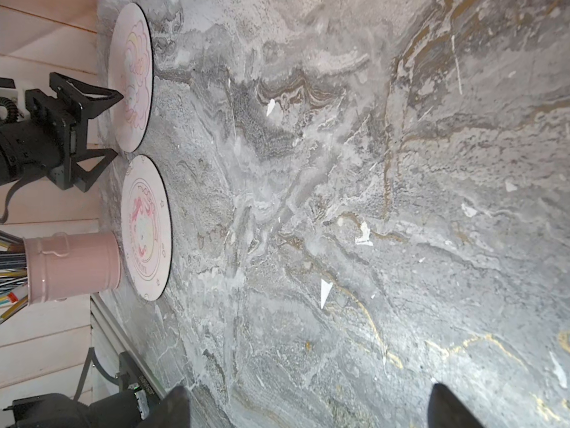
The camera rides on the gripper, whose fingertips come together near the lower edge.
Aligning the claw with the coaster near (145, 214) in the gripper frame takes 22.7 cm to the left and 11.2 cm down.
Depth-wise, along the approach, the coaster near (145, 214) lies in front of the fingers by 33.5 cm.
